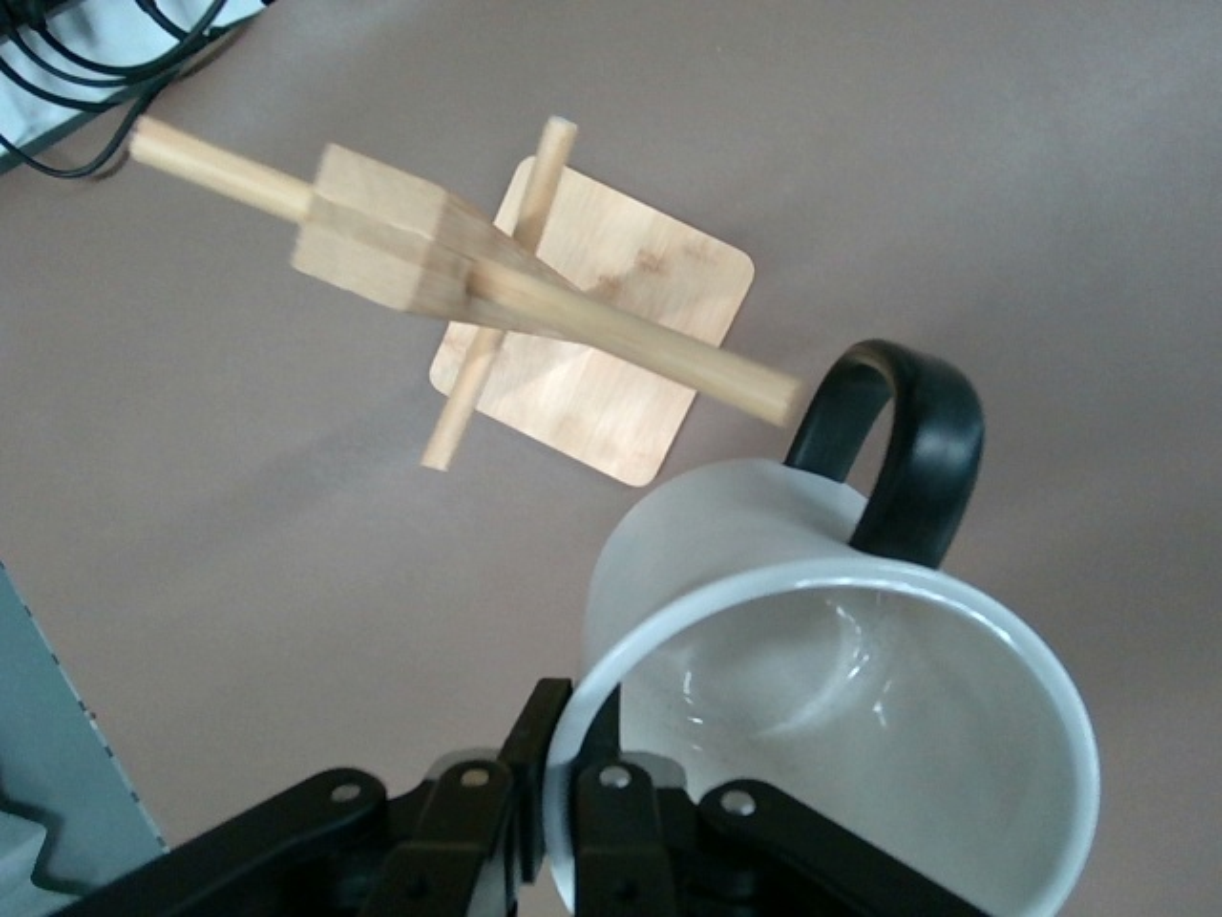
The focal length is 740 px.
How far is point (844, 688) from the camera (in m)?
0.20
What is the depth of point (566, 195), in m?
0.45
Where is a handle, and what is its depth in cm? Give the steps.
Pixel: (927, 478)
Edge pixels: (850, 543), (929, 357)
Span in pixels = sqrt((929 - 850)^2 + (543 - 357)^2) = 202 px
Real span ≈ 3.4 cm
Depth = focal length * real span / span in pixels = 740 * 3.4 / 202 = 12.5 cm
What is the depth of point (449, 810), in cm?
10.6
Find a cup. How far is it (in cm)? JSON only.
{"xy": [783, 639], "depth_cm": 20.2}
